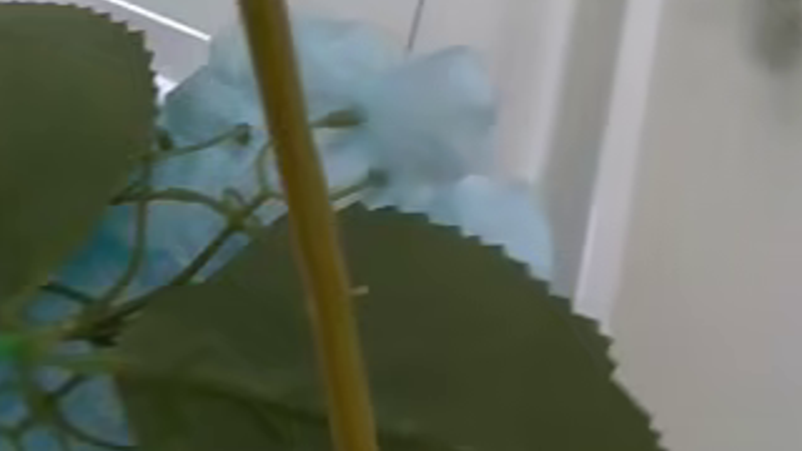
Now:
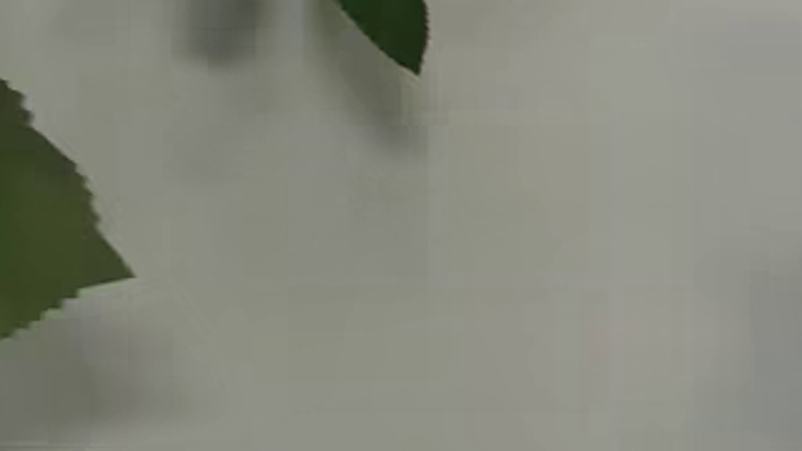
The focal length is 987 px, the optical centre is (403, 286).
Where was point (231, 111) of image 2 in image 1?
[776, 102]
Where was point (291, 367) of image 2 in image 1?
[796, 295]
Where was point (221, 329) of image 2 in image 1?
[755, 251]
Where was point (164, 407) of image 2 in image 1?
[714, 293]
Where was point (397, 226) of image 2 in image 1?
out of view
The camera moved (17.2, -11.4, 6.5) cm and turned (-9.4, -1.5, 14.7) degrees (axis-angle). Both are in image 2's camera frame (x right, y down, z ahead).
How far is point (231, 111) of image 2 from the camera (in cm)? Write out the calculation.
In image 1: (776, 102)
Lens distortion: small
With the camera's turn undone = (776, 102) rotated by (9.4, 1.5, -14.7) degrees = (742, -174)
Parallax in x = 742 - 231 = 511 px
Pixels from centre = 742 - 403 = 339 px
Depth = (focal length × move right - pixels from centre × move ahead) / parallax = (987 × 17.2 - 339 × 6.5) / 511 = (16976.4 - 2203.5) / 511 = 14772.9 / 511 = 28.9 cm
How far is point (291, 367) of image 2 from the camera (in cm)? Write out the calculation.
In image 1: (796, 295)
Lens distortion: small
With the camera's turn undone = (796, 295) rotated by (9.4, 1.5, -14.7) degrees = (802, 25)
Parallax in x = 802 - 291 = 511 px
Pixels from centre = 802 - 403 = 399 px
Depth = (focal length × move right - pixels from centre × move ahead) / parallax = (987 × 17.2 - 399 × 6.5) / 511 = (16976.4 - 2593.5) / 511 = 14382.9 / 511 = 28.1 cm
